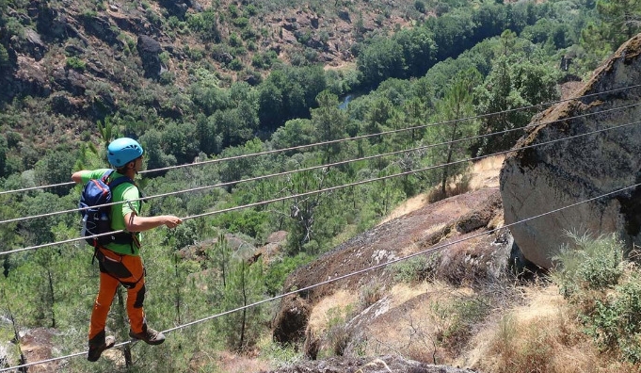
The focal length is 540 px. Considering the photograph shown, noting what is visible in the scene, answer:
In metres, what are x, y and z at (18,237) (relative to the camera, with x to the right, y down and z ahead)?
(-27.12, 4.60, 48.86)

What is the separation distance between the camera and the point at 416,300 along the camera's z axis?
395 inches

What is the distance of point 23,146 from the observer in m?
79.3

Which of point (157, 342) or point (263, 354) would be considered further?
point (263, 354)

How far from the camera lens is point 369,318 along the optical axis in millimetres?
11021

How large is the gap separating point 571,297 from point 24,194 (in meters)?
68.2

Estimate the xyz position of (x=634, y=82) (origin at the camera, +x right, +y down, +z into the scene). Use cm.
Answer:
(413, -137, 715)

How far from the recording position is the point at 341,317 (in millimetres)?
12266

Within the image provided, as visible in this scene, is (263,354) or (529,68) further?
(529,68)

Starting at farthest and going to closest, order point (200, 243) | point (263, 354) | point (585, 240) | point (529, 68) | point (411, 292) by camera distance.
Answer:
point (200, 243) → point (529, 68) → point (263, 354) → point (411, 292) → point (585, 240)

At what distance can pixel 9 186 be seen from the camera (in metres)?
67.2

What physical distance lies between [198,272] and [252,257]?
21.5 feet

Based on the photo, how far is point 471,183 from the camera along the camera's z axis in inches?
958

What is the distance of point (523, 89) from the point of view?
28.1m

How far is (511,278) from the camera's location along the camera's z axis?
8849 millimetres

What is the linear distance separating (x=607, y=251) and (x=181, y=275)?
1361cm

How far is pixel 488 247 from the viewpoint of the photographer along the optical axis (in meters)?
10.2

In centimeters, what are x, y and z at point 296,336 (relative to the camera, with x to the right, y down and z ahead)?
(-63, 402, 1464)

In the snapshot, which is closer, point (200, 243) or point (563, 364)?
point (563, 364)

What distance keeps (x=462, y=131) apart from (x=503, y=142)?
4650 millimetres

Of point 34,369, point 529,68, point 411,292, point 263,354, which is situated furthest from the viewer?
point 529,68

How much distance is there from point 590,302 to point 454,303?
2.48 metres

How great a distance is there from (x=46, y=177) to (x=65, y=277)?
59.5 metres
